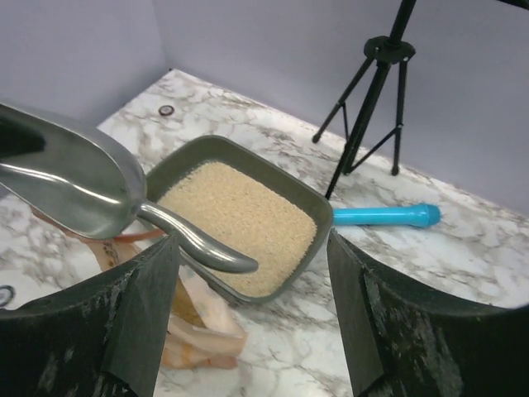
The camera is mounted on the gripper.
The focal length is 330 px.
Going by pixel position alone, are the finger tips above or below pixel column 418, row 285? The finger tips appear above pixel column 418, row 285 in the photo.
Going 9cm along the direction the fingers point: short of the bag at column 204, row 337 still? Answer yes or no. no
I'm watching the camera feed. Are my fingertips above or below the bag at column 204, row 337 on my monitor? The fingertips appear above the bag at column 204, row 337 in the image.
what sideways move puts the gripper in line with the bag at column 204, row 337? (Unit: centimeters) Close to 6.4cm left.
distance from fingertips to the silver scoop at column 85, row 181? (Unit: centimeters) Around 16.7cm, I'd say.
